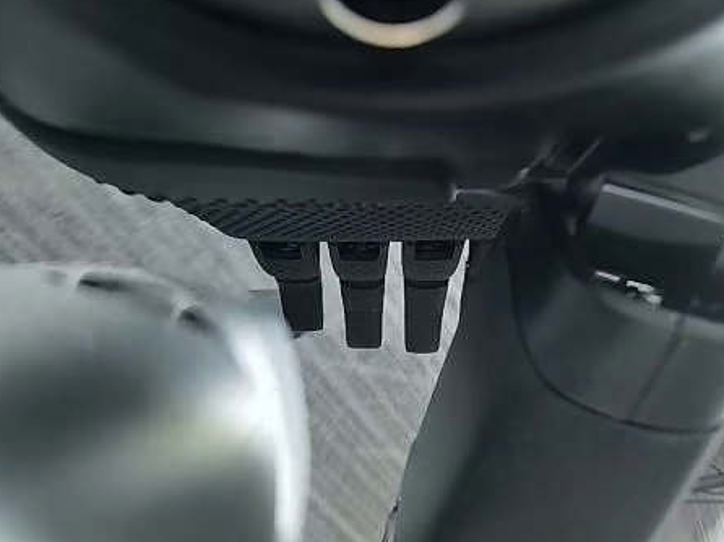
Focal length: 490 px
Q: What's the straight distance from the surface at [109, 400] over to the surface at [499, 427], in centimeters? Digits only.
A: 6.8
Q: How far would I have to move to get from the surface at [633, 451] to the surface at [0, 400] in a straight line, in centimeters? Digits only.
A: 9.4
Q: Tell me the distance from the viewpoint to the surface at [0, 400]. (in centimeters) Digits only.
A: 8.1
Q: What is the distance between the camera and the surface at [633, 451], in centimeters? Digits only.
A: 5.3
Q: What's the distance to the surface at [109, 400] from the camera position, in centimeters? Digits only.
A: 8.8
